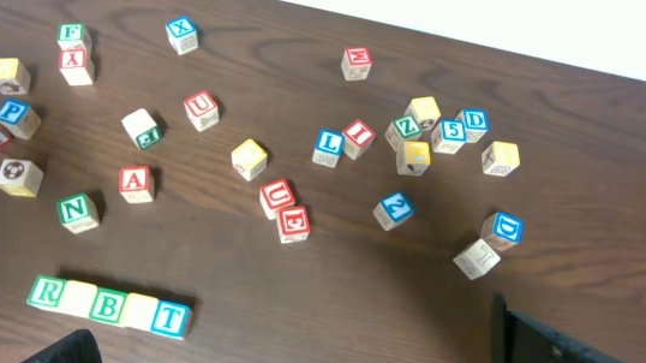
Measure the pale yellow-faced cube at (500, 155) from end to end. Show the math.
True span: about 4.2 cm
Opposite edges: (500, 142), (500, 176)
Apparent span = 176 - 142 = 34 px
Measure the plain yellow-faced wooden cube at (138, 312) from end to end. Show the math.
True span: about 3.0 cm
Opposite edges: (134, 327), (144, 296)
Apparent span = sqrt((144 - 134)^2 + (327 - 296)^2) = 33 px
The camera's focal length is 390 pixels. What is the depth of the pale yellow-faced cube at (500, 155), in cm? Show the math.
Distance from the camera = focal length * true span / apparent span = 390 * 4.2 / 34 = 48.2 cm
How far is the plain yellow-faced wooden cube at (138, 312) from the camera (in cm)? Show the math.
Distance from the camera = focal length * true span / apparent span = 390 * 3.0 / 33 = 35.5 cm
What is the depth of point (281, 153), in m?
0.485
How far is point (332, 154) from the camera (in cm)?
45.7
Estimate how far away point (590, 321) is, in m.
0.437
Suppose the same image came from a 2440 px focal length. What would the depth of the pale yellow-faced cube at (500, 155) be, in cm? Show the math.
Distance from the camera = focal length * true span / apparent span = 2440 * 4.2 / 34 = 301.4 cm
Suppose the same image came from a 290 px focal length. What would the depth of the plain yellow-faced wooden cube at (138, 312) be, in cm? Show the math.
Distance from the camera = focal length * true span / apparent span = 290 * 3.0 / 33 = 26.4 cm
